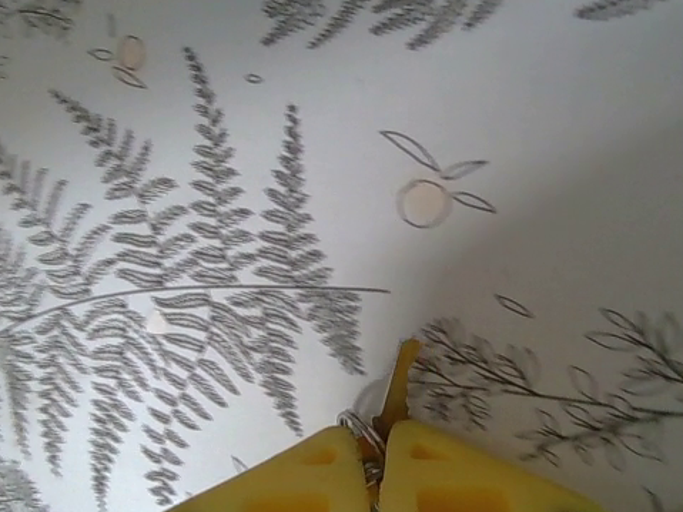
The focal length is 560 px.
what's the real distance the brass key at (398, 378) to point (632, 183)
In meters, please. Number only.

0.048

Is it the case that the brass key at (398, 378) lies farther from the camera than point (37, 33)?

no

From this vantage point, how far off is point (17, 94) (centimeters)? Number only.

14.0

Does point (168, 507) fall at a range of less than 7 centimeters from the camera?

no

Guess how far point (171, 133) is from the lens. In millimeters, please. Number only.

116

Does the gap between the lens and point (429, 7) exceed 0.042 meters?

yes

